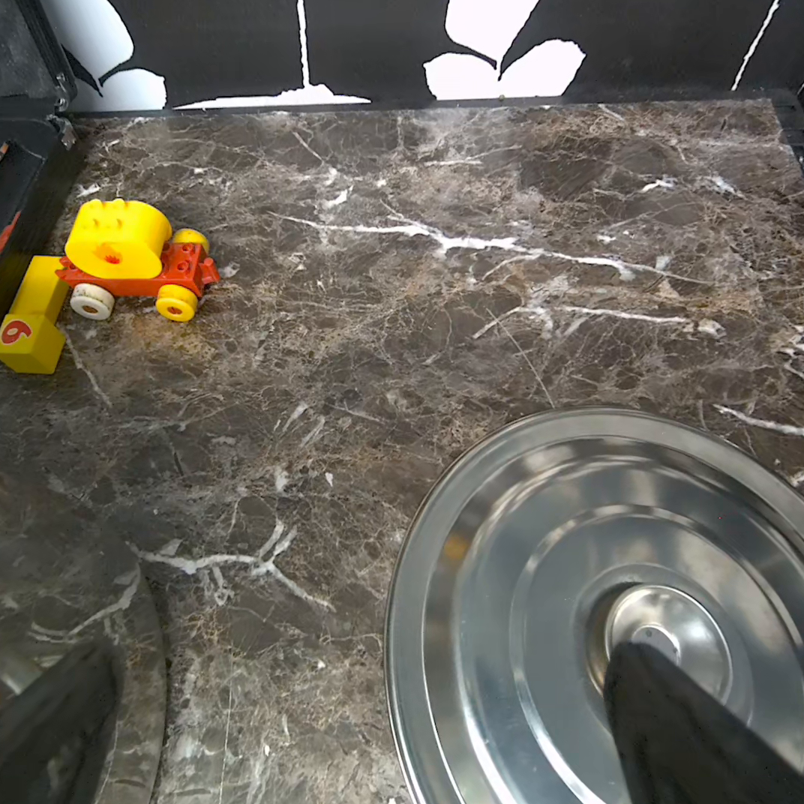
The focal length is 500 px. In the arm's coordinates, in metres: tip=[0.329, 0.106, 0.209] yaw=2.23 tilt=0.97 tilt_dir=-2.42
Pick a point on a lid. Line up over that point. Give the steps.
Lid: pixel (605, 529)
Where the gripper would land: (392, 670)
Offset right in the picture: about 0.118 m
Offset up in the picture: about 0.064 m
Picture right, in the arm's axes = (cos(yaw), sin(yaw)) = (cos(2.23), sin(2.23)) = (-0.612, 0.790)
Picture up, in the arm's axes = (-sin(yaw), cos(yaw)) = (-0.790, -0.612)
Move = offset right * picture right + offset up * picture up = 0.118 * (-0.612, 0.790) + 0.064 * (-0.790, -0.612) = (-0.123, 0.054) m
Goal = tip + move = (0.329, 0.106) + (-0.123, 0.054) = (0.206, 0.160) m
Length of the move = sqrt((-0.123)^2 + 0.054^2) = 0.134 m
Lined up to begin with (within 0.02 m)? 0.134 >= 0.02, so no
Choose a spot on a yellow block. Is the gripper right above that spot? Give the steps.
Yellow block: pixel (120, 233)
Where the gripper would land: (392, 670)
Offset right in the picture: about -0.170 m
Offset up in the picture: about 0.231 m
Picture right, in the arm's axes = (cos(yaw), sin(yaw)) = (cos(2.23), sin(2.23)) = (-0.612, 0.790)
Picture up, in the arm's axes = (-sin(yaw), cos(yaw)) = (-0.790, -0.612)
Move = offset right * picture right + offset up * picture up = -0.170 * (-0.612, 0.790) + 0.231 * (-0.790, -0.612) = (-0.078, -0.276) m
Goal = tip + move = (0.329, 0.106) + (-0.078, -0.276) = (0.251, -0.170) m
Length of the move = sqrt((-0.078)^2 + (-0.276)^2) = 0.287 m
Lined up (within 0.02 m)? 0.287 >= 0.02, so no
